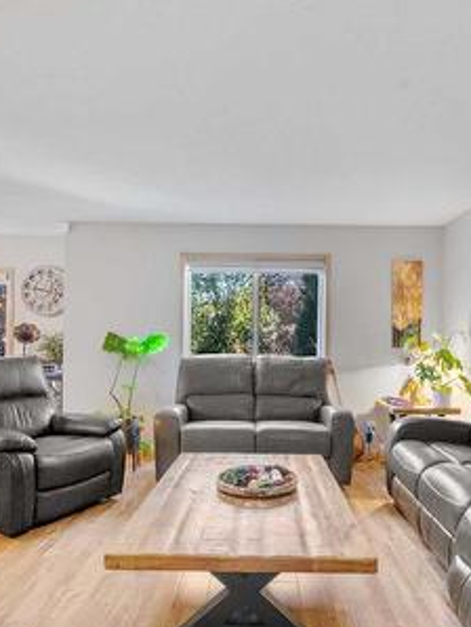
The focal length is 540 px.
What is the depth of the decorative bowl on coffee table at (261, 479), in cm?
251.2
